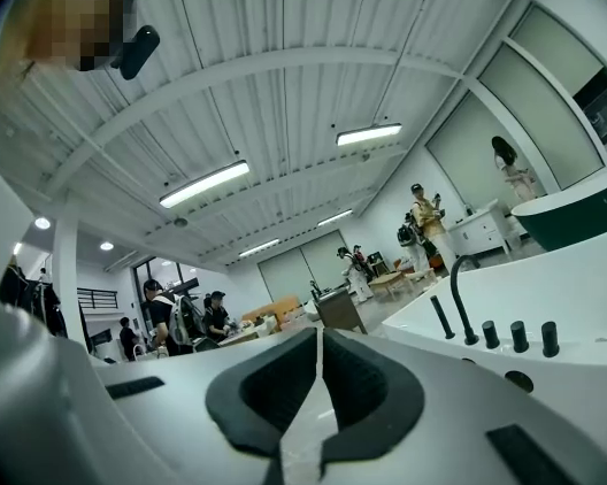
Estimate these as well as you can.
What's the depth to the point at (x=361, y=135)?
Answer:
2.17 m
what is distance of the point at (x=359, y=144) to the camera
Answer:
2.89 m
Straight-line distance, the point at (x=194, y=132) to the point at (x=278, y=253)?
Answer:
4.30 m
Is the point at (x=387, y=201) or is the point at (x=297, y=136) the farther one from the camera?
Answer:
The point at (x=387, y=201)
